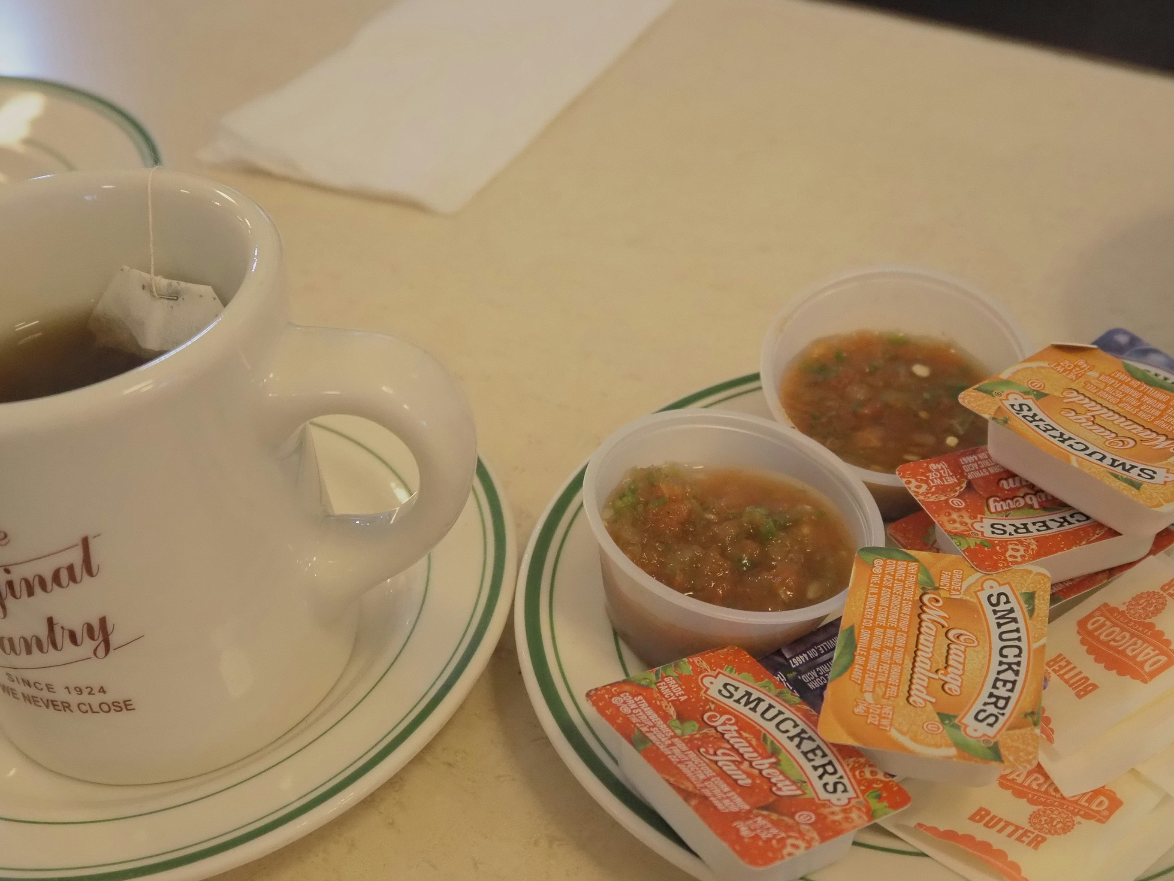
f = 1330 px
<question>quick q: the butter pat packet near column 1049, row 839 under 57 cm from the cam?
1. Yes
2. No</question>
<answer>1.</answer>
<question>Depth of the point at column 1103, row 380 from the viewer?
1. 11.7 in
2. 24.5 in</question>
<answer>1.</answer>
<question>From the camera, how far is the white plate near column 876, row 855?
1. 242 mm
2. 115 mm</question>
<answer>1.</answer>
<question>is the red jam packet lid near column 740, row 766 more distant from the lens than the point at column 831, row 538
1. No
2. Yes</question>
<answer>1.</answer>
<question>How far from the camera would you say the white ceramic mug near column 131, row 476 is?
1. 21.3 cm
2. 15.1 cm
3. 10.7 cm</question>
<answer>1.</answer>
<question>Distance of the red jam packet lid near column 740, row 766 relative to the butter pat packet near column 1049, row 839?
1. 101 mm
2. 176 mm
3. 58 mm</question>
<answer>3.</answer>
